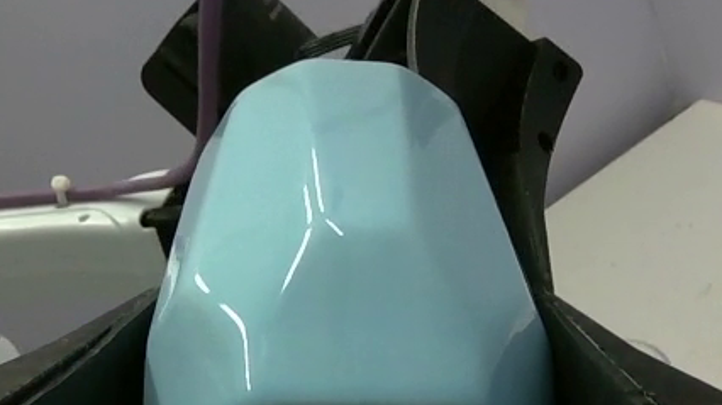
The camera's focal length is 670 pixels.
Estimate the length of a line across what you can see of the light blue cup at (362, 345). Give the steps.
Real span ~ 6.6 cm
Edges: (149, 345), (546, 345)
Apparent span = 546 - 149 = 397 px
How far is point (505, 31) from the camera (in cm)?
23.8
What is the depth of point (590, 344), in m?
0.109
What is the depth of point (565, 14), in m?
0.838
